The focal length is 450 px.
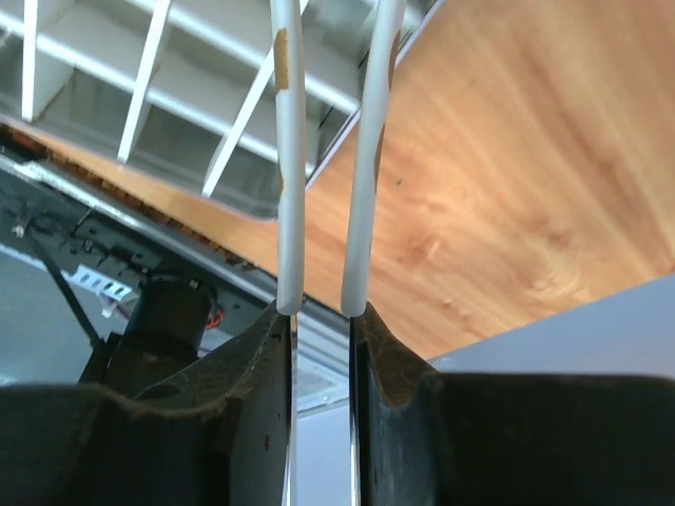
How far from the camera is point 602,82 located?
0.241 metres

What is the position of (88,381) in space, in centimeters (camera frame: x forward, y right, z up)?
(31.0, -17.1, -8.8)

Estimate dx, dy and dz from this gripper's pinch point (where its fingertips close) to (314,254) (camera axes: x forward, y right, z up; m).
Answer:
(0.227, -0.014, 0.016)

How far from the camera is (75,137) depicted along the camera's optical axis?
0.230m

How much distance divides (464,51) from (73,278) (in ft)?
1.281

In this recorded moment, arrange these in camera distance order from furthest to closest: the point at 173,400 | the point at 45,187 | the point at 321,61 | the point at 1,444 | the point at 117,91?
the point at 45,187 > the point at 117,91 > the point at 321,61 > the point at 173,400 > the point at 1,444

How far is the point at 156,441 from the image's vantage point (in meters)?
0.045

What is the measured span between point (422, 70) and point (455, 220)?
0.124 metres

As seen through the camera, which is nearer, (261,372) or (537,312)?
(261,372)

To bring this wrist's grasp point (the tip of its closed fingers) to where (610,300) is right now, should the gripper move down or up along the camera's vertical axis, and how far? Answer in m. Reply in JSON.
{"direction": "down", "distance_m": 0.026}

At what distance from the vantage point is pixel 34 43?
190mm

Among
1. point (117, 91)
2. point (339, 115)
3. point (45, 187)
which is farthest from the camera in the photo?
point (45, 187)

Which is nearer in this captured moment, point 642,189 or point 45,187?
point 642,189

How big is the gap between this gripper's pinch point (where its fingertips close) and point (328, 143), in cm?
10.6

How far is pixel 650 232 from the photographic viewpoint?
0.329 meters

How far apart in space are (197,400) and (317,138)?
0.206 metres

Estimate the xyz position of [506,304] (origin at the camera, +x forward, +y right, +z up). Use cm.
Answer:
(41.4, 15.5, -4.7)

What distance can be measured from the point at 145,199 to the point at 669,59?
13.32 inches

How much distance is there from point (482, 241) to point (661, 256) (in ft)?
0.464

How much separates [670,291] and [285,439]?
0.407m

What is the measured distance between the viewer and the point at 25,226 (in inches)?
14.16

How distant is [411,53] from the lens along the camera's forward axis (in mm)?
237

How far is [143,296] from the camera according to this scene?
38.7cm

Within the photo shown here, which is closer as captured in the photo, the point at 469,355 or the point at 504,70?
the point at 504,70

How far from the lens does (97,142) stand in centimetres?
23.5

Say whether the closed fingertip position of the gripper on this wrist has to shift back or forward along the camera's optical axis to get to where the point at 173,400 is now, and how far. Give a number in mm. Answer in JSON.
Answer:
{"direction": "back", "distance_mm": 84}

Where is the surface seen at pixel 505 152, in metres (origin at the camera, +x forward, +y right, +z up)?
(0.282, 0.106, 0.063)
